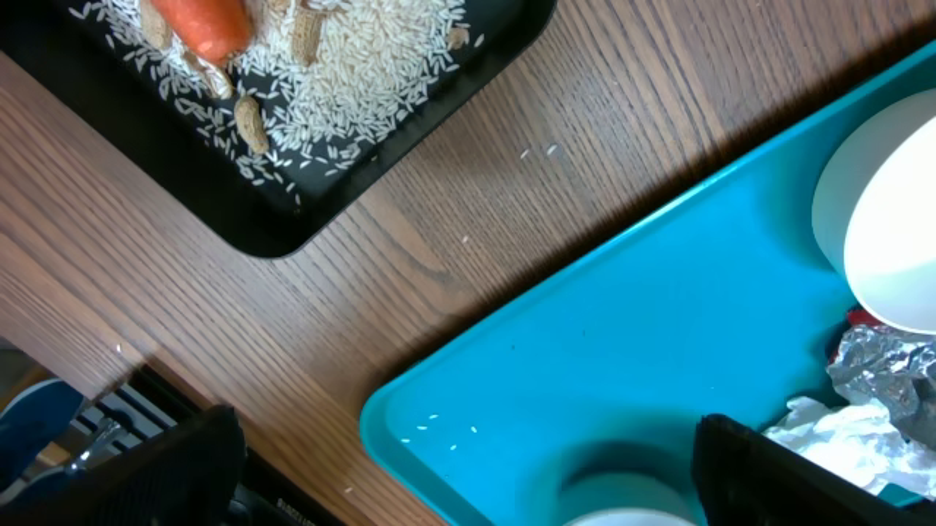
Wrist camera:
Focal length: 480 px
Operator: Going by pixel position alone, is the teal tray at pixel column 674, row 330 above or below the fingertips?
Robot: above
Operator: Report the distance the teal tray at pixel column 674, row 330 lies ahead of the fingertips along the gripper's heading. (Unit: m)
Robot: approx. 0.168 m
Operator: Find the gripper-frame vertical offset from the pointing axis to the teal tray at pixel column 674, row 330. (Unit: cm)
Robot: down: 9.0 cm
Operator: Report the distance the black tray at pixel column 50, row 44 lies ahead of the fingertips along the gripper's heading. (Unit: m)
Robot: approx. 0.170 m
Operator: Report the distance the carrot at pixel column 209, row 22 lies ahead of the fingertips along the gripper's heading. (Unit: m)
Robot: approx. 0.139 m
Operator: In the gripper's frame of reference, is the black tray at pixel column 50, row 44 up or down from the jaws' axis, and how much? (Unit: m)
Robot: up: 0.068 m
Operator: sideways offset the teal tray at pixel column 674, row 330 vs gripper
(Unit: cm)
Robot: right: 12.4 cm
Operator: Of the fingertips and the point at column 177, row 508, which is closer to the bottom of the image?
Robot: the point at column 177, row 508
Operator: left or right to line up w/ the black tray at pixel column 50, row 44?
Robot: left
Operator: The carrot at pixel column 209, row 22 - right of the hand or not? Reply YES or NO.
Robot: NO
